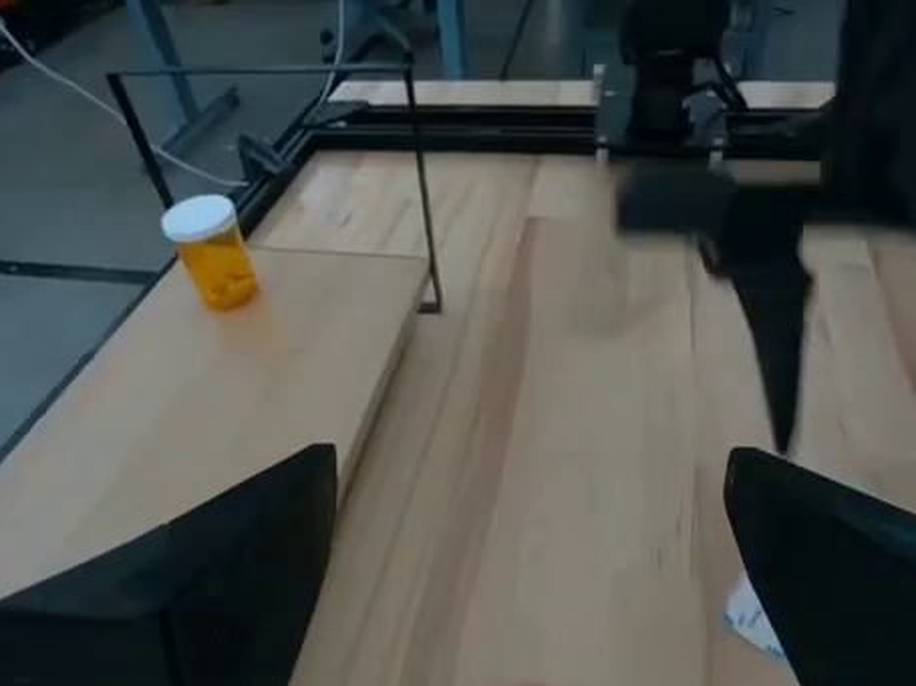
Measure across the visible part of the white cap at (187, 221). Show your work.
True size: about 4.4 cm
Edge pixels: (163, 230), (232, 207)
Size in the image = sqrt((232 - 163)^2 + (230 - 207)^2) = 73 px
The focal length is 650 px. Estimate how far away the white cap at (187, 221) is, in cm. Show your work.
Depth = focal length * true size / size in the image = 650 * 4.4 / 73 = 39.2 cm
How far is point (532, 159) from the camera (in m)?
0.663
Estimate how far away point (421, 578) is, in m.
0.344
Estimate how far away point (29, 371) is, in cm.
175.4
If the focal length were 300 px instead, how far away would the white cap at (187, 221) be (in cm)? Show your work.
Depth = focal length * true size / size in the image = 300 * 4.4 / 73 = 18.1 cm
